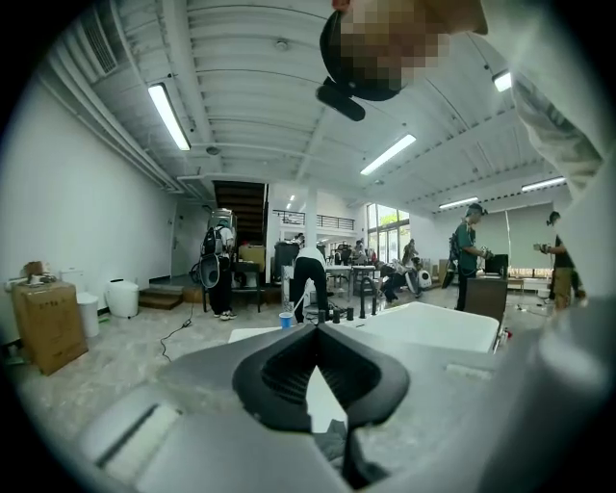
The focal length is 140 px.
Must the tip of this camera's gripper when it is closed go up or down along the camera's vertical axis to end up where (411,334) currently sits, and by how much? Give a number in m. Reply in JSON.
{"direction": "down", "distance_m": 0.621}

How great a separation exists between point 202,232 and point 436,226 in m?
8.01

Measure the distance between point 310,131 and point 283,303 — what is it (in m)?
2.89

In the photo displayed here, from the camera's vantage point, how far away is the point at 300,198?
4665 millimetres

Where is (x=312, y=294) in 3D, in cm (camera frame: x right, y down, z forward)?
(-2.3, 82.3, 262.3)

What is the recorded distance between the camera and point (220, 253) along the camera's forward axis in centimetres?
186.4

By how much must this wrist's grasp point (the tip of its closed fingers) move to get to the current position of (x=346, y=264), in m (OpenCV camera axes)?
(0.954, 0.365, 3.998)

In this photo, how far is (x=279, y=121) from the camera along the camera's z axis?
1.62m

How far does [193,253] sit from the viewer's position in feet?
12.06

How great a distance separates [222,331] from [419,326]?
6.937 feet

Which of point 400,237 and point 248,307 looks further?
point 400,237

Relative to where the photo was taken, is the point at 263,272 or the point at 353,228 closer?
the point at 263,272

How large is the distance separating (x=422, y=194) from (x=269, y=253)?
14.647 ft

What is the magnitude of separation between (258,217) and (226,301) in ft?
8.91

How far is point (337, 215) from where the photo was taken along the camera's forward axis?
510.9cm

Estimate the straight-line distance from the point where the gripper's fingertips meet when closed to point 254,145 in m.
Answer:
2.51

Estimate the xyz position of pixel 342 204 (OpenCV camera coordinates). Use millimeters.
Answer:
(1056, -1672, 5172)

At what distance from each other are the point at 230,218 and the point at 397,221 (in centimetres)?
529.6

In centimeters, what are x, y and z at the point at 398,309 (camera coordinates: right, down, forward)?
(66.8, 46.8, 99.6)

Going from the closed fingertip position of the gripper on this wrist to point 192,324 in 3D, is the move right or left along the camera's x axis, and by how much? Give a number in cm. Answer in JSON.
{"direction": "left", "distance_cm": 164.7}

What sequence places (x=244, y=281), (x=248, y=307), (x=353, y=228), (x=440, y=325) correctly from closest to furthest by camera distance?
(x=440, y=325) < (x=248, y=307) < (x=244, y=281) < (x=353, y=228)

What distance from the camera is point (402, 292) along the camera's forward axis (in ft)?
12.35

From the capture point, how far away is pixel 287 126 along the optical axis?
172.2 cm

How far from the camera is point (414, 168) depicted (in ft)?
7.22

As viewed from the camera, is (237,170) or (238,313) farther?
(237,170)

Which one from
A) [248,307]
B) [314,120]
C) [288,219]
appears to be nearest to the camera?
[314,120]

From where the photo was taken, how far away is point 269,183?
2.98 metres
